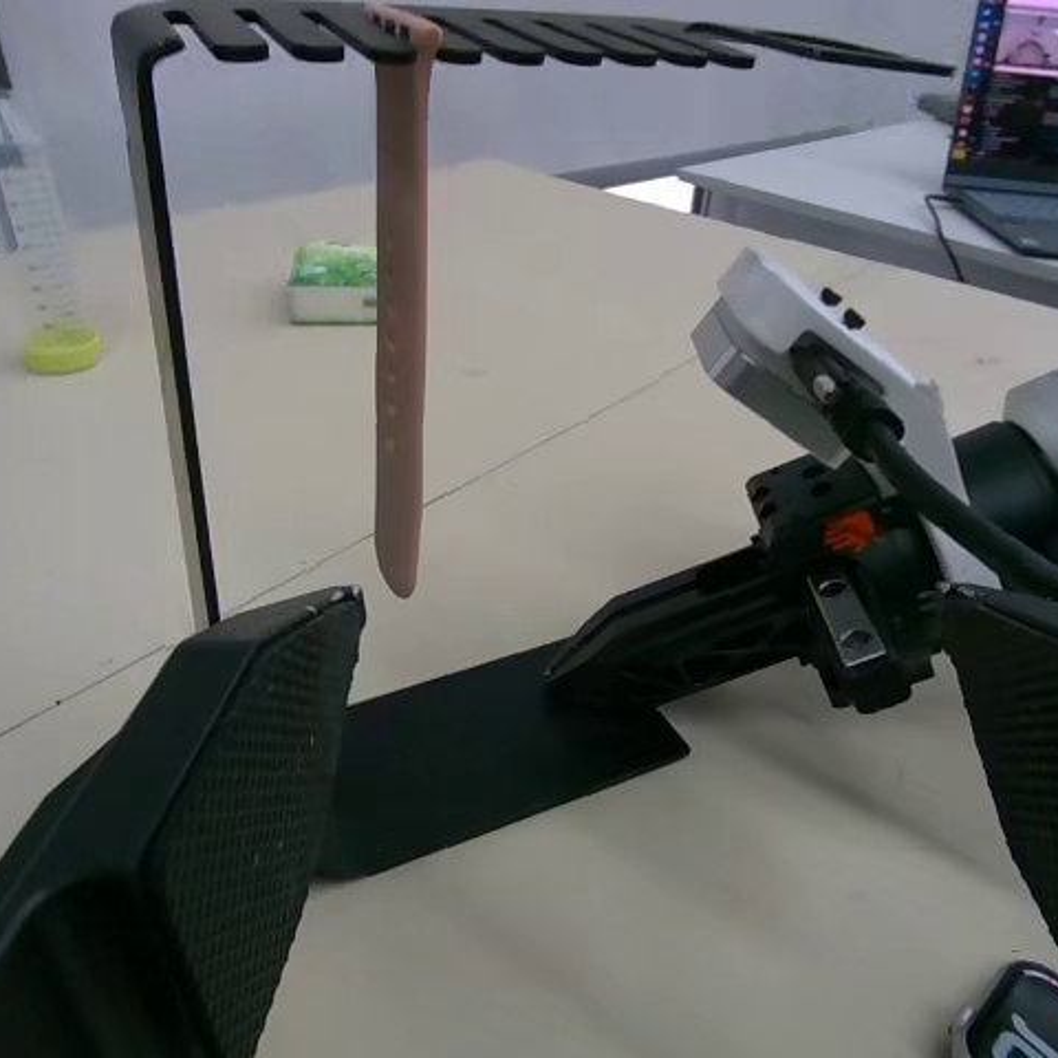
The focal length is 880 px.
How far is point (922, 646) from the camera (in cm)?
21.6
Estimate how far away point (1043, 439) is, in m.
0.238
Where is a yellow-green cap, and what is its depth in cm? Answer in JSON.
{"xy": [62, 351], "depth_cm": 44.9}
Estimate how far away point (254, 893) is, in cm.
7.1
